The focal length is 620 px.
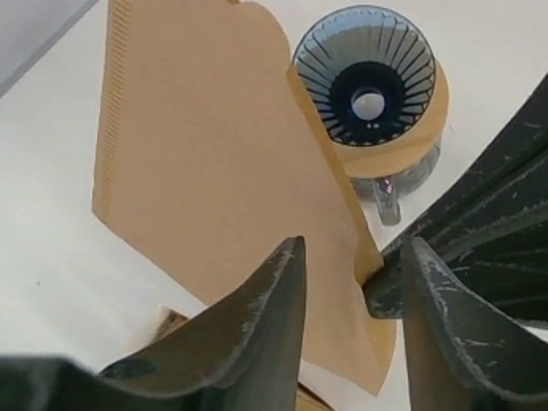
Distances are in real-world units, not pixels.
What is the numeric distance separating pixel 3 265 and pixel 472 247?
55.9cm

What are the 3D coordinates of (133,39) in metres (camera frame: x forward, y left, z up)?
(0.165, 0.036, 0.043)

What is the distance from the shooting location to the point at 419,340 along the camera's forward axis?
10.4cm

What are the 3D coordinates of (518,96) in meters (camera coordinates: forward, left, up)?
(0.536, -0.221, 0.099)

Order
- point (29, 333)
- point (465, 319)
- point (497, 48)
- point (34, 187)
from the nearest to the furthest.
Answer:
point (465, 319)
point (497, 48)
point (29, 333)
point (34, 187)

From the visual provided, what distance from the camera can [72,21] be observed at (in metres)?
0.689

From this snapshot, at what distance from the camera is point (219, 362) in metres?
0.079

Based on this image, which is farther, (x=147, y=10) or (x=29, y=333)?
(x=29, y=333)

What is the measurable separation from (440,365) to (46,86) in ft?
2.141

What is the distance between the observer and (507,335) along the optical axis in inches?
3.33

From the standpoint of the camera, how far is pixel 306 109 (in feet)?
0.482

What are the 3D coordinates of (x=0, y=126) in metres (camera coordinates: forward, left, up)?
(0.665, 0.273, 0.080)

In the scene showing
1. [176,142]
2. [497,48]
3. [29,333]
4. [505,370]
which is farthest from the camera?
[29,333]

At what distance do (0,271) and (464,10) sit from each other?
501mm

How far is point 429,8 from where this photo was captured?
583 millimetres

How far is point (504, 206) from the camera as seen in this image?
135 mm

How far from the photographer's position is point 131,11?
159 mm

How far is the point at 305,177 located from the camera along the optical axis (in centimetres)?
15.6

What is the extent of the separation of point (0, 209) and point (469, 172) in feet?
1.892

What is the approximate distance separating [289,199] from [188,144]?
33mm

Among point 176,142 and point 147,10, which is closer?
point 147,10

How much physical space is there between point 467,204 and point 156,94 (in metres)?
0.087

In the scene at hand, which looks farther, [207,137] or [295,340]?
[207,137]
